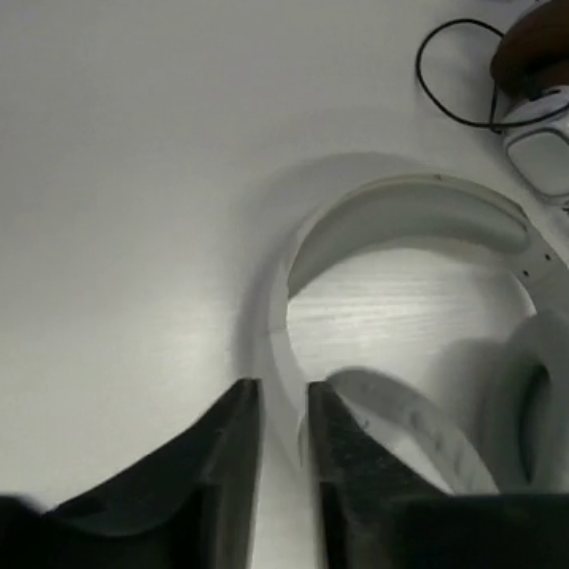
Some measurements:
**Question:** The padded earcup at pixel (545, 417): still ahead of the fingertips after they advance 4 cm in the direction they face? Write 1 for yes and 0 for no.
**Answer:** 1

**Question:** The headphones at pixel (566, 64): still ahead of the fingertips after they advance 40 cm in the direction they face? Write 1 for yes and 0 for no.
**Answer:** 0

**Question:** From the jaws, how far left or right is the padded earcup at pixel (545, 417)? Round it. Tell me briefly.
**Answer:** For the padded earcup at pixel (545, 417): 12 cm right.

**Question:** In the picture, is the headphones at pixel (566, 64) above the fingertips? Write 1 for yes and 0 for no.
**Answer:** 1.

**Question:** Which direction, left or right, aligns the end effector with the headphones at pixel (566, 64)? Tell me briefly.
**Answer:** Right, that's it.

